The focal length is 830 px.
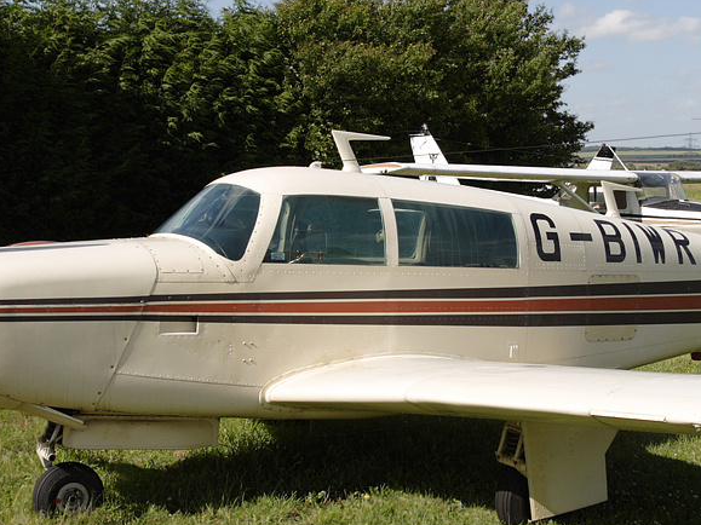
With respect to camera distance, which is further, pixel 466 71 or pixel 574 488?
pixel 466 71

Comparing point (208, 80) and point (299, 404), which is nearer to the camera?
point (299, 404)

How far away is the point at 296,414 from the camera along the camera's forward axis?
217 inches

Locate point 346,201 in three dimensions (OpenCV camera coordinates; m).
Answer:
(-0.02, -0.41, 5.71)

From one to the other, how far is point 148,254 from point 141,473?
176cm

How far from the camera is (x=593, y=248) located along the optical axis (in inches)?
251

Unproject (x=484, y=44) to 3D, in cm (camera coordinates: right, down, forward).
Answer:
(414, -669, 2558)

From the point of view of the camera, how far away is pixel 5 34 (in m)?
13.3

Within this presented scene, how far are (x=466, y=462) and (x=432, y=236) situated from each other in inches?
72.3

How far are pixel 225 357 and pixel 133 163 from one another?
30.6ft

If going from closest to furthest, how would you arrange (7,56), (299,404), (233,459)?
(299,404) → (233,459) → (7,56)

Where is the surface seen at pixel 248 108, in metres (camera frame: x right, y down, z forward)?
(-1.77, -2.73, 15.21)

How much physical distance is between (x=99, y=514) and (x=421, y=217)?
9.37ft

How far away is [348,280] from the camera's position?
5553 millimetres

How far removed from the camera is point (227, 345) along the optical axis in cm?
532

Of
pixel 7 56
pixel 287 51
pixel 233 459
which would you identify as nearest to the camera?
pixel 233 459

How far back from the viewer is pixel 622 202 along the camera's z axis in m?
17.8

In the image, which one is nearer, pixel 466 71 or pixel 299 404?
pixel 299 404

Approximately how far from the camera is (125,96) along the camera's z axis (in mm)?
14080

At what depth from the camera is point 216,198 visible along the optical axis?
227 inches

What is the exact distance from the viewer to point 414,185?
607 centimetres

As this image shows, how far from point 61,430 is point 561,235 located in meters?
3.77

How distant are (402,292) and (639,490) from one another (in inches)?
90.0
